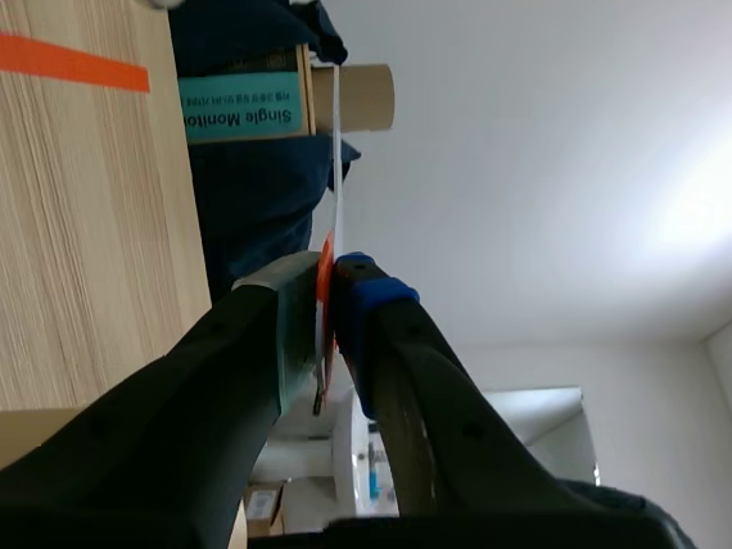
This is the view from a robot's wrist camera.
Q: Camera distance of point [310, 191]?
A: The camera is 0.57 meters from point [310, 191].
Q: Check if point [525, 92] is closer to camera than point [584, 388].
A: Yep
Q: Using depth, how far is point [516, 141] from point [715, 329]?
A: 1.60 meters or so.
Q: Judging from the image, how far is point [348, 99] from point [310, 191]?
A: Just about 0.12 meters.
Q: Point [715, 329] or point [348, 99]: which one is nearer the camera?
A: Looks like point [348, 99].
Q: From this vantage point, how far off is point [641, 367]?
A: The depth is 2.32 meters.
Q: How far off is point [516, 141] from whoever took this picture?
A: It's 1.23 meters away.
